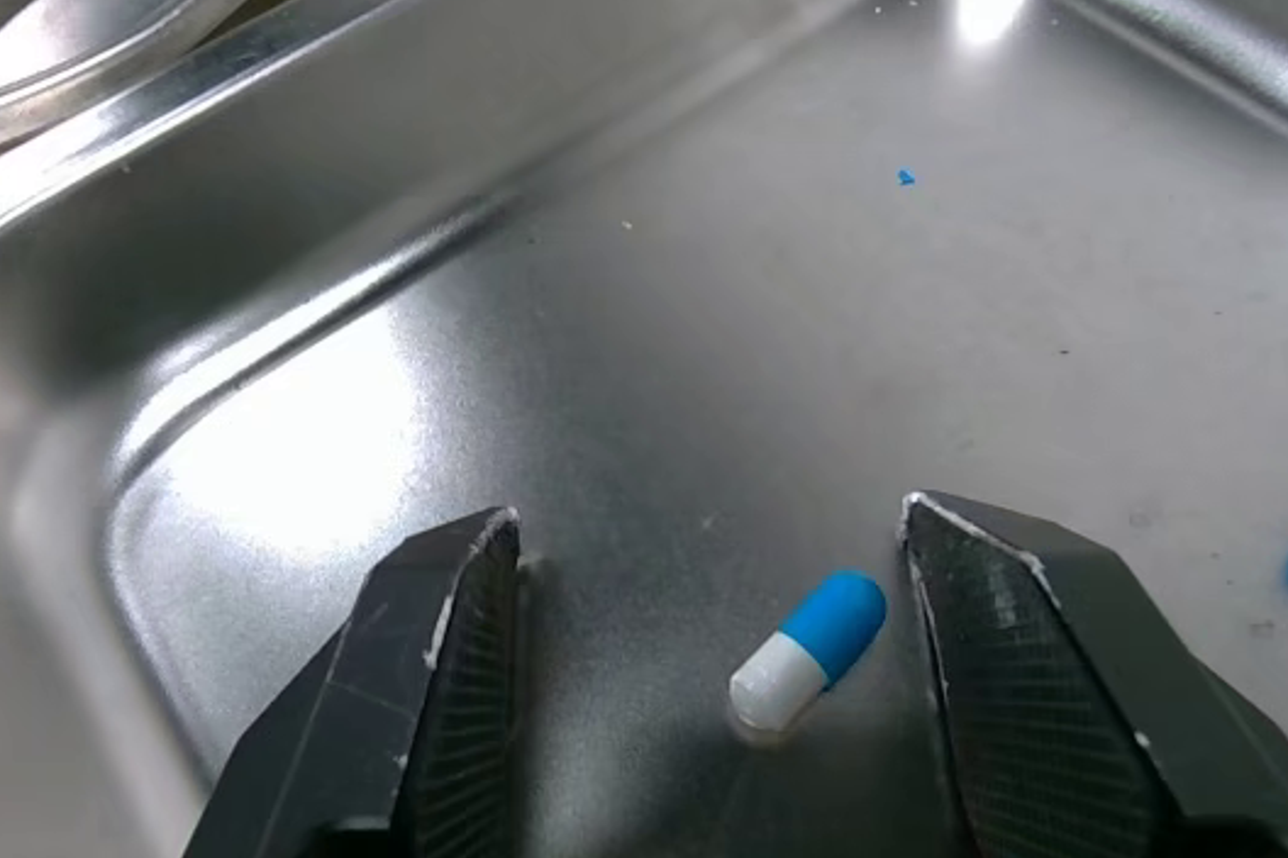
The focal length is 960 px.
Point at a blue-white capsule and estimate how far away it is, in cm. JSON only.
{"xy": [842, 615], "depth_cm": 10.0}
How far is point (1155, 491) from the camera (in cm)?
10.5
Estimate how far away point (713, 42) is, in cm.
14.6
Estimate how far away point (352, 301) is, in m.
0.131
